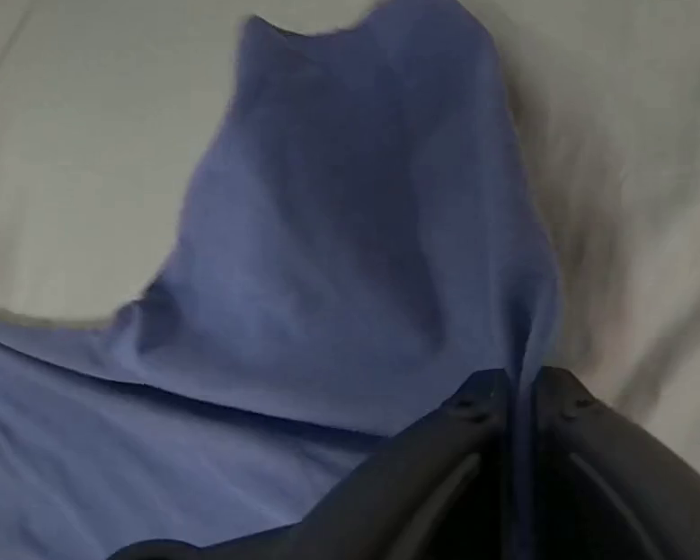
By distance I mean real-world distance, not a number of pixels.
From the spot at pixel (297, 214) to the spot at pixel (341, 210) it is 0.017 m.
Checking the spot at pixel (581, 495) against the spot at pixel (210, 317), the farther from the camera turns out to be the spot at pixel (210, 317).
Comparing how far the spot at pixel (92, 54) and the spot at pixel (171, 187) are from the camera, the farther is the spot at pixel (92, 54).
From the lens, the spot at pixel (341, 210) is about 0.182 m away.
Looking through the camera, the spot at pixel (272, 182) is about 0.191 m away.
